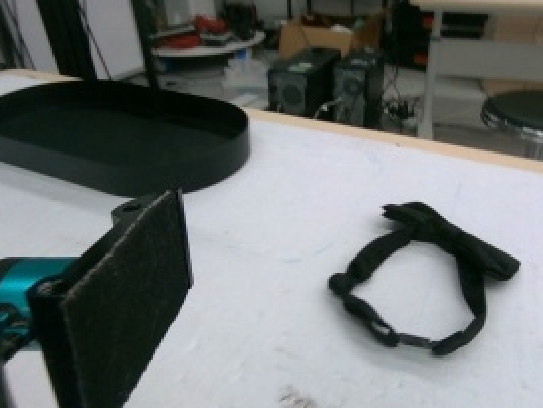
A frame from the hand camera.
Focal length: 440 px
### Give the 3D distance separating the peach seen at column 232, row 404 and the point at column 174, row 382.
I can't tell, because I don't see any peach.

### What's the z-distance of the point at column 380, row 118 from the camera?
~202.9 cm.

